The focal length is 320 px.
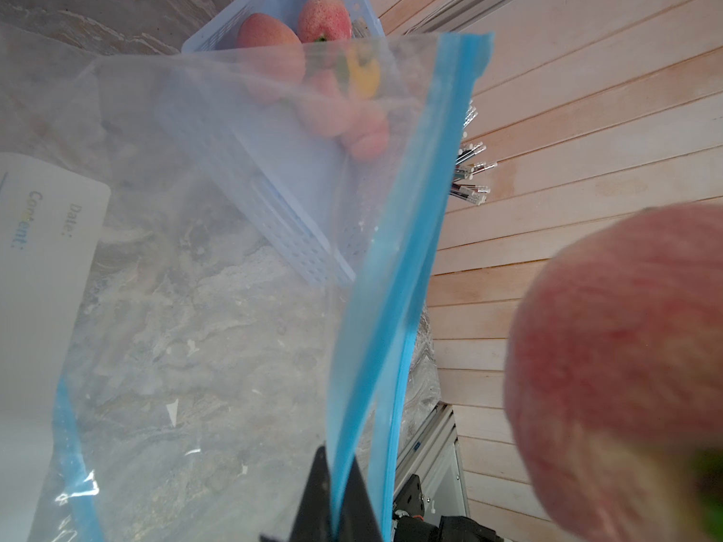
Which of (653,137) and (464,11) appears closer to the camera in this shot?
(653,137)

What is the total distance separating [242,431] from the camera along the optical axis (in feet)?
0.963

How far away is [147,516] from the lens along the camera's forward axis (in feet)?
0.726

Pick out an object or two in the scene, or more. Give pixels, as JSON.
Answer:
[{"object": "clear zip-top bag", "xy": [192, 278]}]

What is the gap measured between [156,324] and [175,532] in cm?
15.1

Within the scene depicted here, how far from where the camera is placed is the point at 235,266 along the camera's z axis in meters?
0.307

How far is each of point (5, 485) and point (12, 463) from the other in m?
0.010

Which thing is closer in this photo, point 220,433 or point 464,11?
point 220,433

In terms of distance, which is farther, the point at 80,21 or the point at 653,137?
the point at 653,137

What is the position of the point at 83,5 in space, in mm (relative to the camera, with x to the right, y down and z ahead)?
(-208, -186, 224)

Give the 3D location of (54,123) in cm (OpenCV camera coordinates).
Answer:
(-20.9, -9.4, 20.2)

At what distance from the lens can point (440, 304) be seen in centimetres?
69.8

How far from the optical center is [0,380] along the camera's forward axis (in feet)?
0.550

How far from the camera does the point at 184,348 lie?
0.258 meters

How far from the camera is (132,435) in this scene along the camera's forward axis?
8.64 inches

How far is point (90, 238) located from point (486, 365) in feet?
2.195

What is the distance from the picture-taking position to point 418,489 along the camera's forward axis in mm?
542

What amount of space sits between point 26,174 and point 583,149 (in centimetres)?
68.8
